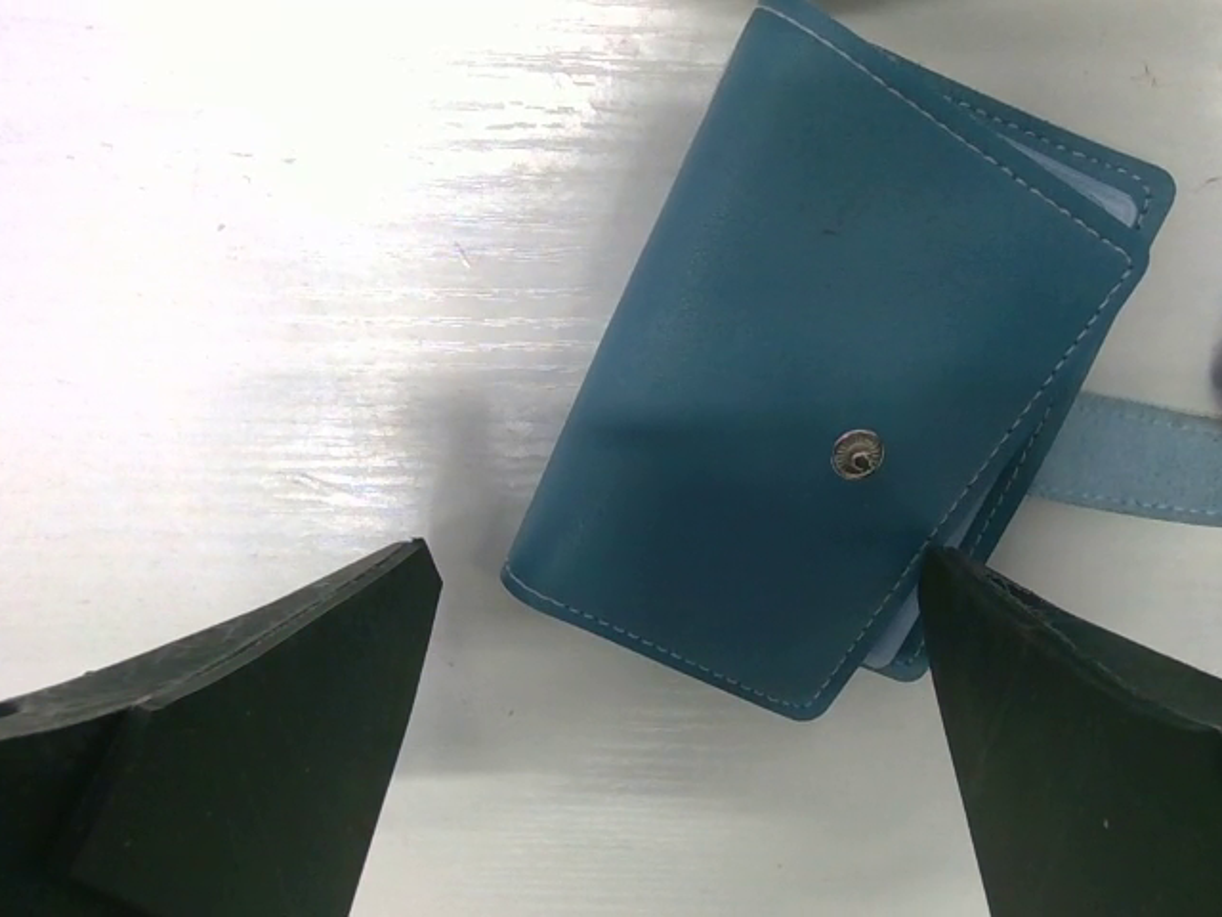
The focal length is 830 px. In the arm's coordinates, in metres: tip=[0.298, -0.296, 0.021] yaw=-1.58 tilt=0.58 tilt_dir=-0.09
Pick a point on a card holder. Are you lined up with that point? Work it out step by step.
Card holder: pixel (892, 262)
Going straight down, the gripper lands at: (678, 560)
Offset right in the picture ≈ 0.034 m
Offset up in the picture ≈ 0.052 m
Picture right, in the arm's axes = (cos(yaw), sin(yaw)) = (cos(-1.58), sin(-1.58)) = (-0.009, -1.000)
Picture up, in the arm's axes = (-sin(yaw), cos(yaw)) = (1.000, -0.009)
Move = offset right * picture right + offset up * picture up = 0.034 * (-0.009, -1.000) + 0.052 * (1.000, -0.009) = (0.052, -0.034) m
Goal = tip + move = (0.298, -0.296) + (0.052, -0.034) = (0.350, -0.330) m
Distance to move = sqrt(0.052^2 + (-0.034)^2) = 0.062 m
Lined up (within 0.02 m)? 0.062 >= 0.02, so no
